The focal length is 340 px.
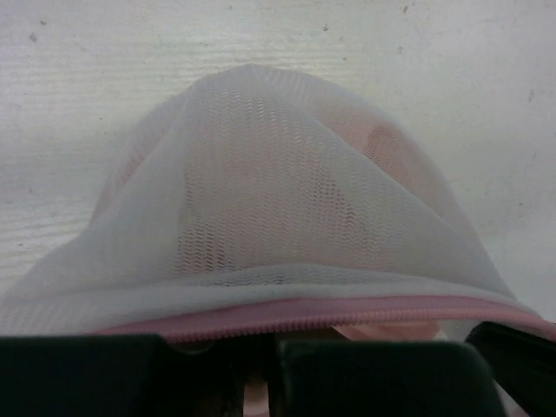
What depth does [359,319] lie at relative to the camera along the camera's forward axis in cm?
6.7

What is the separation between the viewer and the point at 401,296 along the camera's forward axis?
74 mm

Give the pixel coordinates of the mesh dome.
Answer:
(286, 191)

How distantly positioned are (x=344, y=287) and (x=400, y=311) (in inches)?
0.49

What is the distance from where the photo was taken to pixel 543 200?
0.226 m

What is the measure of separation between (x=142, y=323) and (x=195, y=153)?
0.231ft

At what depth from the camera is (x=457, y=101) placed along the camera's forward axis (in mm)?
187

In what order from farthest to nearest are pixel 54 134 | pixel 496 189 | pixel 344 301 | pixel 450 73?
pixel 496 189 → pixel 450 73 → pixel 54 134 → pixel 344 301

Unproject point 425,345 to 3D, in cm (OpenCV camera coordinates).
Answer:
(1.4, 1.4, 3.4)

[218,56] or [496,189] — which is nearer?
[218,56]

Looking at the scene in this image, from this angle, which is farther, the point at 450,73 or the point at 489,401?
the point at 450,73

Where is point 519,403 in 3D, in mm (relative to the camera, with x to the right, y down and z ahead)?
(67, 54, 94)

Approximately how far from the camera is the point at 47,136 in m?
0.132

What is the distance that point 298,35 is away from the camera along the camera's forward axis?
6.02 inches

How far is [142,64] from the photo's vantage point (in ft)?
0.448

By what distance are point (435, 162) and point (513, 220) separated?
79 millimetres

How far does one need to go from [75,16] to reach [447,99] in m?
0.179

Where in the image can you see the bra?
(378, 331)

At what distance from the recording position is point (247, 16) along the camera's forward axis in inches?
5.69
